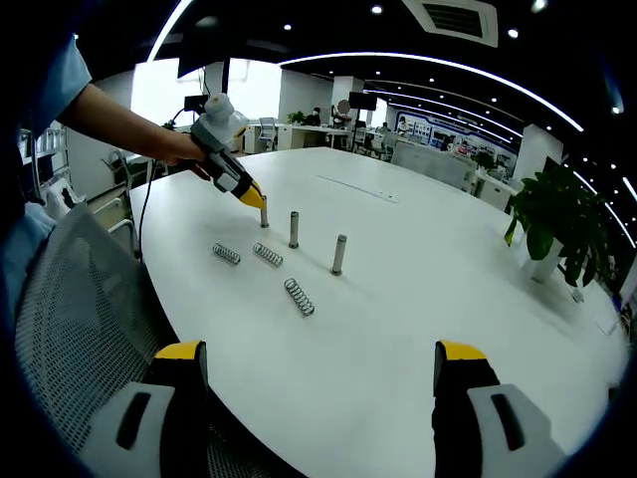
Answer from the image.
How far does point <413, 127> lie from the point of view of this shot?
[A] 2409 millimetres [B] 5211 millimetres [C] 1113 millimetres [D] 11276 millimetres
B

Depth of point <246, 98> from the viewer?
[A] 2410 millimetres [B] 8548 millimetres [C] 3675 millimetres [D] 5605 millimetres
C

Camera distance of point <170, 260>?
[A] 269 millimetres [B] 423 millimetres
A

